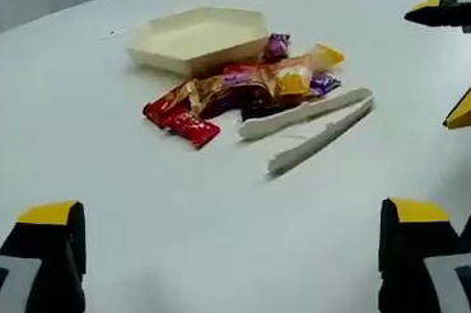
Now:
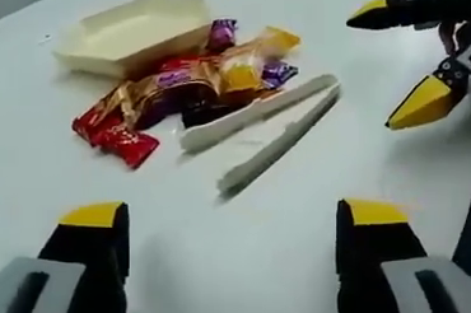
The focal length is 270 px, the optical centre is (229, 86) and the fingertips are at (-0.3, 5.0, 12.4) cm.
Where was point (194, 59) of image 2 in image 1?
[253, 65]
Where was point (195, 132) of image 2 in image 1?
[251, 124]
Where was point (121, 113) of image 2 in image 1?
[189, 103]
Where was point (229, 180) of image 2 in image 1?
[278, 162]
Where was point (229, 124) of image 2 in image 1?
[280, 120]
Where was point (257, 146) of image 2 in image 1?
[301, 140]
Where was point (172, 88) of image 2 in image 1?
[235, 87]
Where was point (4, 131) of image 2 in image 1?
[71, 111]
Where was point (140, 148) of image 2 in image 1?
[204, 133]
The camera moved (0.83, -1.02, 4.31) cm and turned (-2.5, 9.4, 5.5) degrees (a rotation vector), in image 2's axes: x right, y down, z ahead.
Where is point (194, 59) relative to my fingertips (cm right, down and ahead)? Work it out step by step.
Same point in image 1: (253, 65)
Lens distortion: small
With the camera's turn undone = (253, 65) rotated by (2.5, -9.4, -5.5) degrees = (206, 53)
Disparity in x = 206 - 194 = 12 px
Pixels from centre = 206 - 229 = -23 px
Depth = (focal length × move right - pixels from centre × move ahead) / disparity = (270 × 0.83 - (-23) × 4.31) / 12 = (224.1 - (-99.13)) / 12 = 323.23 / 12 = 26.9 cm
Right of the camera = (x - centre x) × depth / focal length = (194 - 229) × 26.9 / 270 = -3.5 cm
Down from the camera = (y - centre y) × depth / focal length = (59 - 86) × 26.9 / 270 = -2.7 cm
Offset = (right, down, depth) - fingertips = (-3.5, -2.7, 26.9) - (-0.3, 5.0, 12.4) = (-3.2, -7.7, 14.5) cm
If I closed now, would that point be between the fingertips? no
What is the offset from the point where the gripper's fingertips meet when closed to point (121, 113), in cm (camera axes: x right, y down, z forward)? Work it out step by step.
Same point in image 1: (189, 103)
Lens distortion: too large to triangulate
Depth ≈ 20.6 cm
Right of the camera ≈ -8.8 cm
Down from the camera ≈ 2.2 cm
Offset = (right, down, depth) - fingertips = (-8.8, 2.2, 20.6) - (-0.3, 5.0, 12.4) = (-8.5, -2.8, 8.2) cm
If I closed now, would that point be between the fingertips? no
